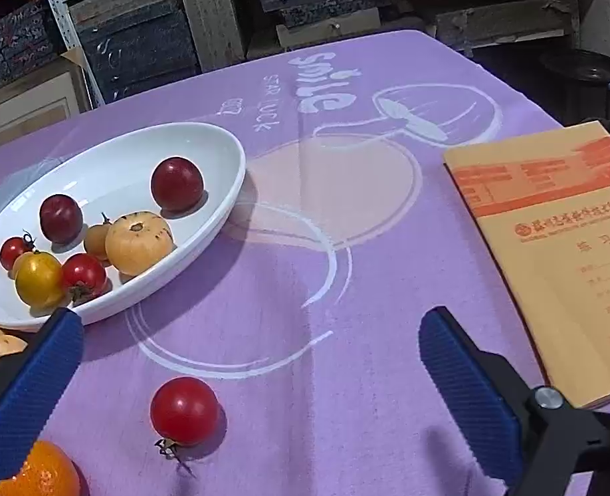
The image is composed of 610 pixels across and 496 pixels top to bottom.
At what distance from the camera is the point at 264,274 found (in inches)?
9.79

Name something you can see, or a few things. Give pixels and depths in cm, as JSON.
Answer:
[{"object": "white dish", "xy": [4, 292], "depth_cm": 25.9}, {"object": "red tomato", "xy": [184, 411], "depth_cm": 15.8}]

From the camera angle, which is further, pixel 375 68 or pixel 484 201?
pixel 375 68

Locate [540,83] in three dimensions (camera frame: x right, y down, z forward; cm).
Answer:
(88.1, -55.5, 122.1)

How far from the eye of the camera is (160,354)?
0.701 ft

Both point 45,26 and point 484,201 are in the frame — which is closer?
point 484,201

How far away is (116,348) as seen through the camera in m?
0.22

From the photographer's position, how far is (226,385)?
19.3 cm

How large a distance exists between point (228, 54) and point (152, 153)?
106.7cm

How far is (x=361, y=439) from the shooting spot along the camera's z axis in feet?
0.53

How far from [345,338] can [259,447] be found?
0.225 feet

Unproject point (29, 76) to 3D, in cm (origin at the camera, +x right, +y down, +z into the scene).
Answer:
(-100.3, -61.4, 115.0)

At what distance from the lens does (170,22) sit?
1.16 meters

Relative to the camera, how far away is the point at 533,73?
4.066 ft

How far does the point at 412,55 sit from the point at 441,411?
0.49 m

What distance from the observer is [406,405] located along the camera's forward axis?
0.17 meters

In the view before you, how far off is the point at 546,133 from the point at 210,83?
0.50m

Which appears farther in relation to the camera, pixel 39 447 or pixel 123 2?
pixel 123 2
